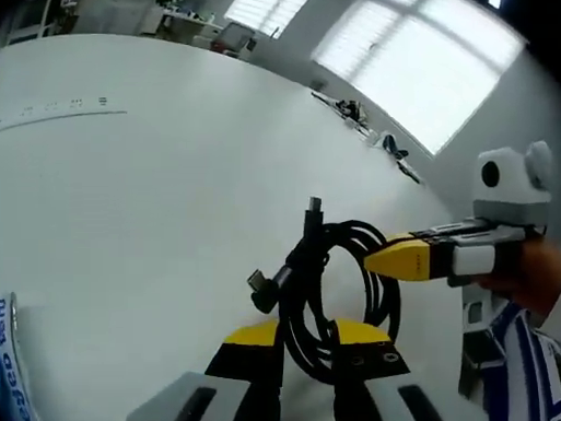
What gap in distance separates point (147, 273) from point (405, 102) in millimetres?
2277

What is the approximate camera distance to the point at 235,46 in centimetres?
220.0

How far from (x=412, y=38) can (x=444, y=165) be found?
132.0cm

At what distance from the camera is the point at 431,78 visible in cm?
151.4

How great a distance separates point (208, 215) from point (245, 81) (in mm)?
567

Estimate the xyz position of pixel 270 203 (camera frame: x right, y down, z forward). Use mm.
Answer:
(-11, -7, 261)

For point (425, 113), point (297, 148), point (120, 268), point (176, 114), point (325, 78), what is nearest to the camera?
point (120, 268)

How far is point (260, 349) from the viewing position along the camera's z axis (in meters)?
0.076

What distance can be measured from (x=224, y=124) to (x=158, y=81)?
0.578ft

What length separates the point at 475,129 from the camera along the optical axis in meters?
1.356

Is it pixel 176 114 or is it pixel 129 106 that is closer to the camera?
pixel 129 106

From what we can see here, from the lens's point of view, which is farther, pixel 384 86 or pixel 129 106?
pixel 384 86

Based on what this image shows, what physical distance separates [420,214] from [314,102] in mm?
661

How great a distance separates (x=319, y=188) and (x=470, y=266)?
0.836 ft

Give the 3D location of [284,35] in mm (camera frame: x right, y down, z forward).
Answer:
(-20, -2249, 2346)

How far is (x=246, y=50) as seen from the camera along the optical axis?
7.335 ft

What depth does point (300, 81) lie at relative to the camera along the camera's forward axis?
7.732 ft

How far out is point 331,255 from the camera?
0.826 ft

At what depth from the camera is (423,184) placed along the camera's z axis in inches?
47.37

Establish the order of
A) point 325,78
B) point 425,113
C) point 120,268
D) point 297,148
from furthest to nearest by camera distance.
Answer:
point 325,78 → point 425,113 → point 297,148 → point 120,268

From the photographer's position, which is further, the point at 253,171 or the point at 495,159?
the point at 253,171

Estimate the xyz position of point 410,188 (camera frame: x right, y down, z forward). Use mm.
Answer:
(513, -92, 811)

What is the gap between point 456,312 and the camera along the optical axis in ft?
1.052
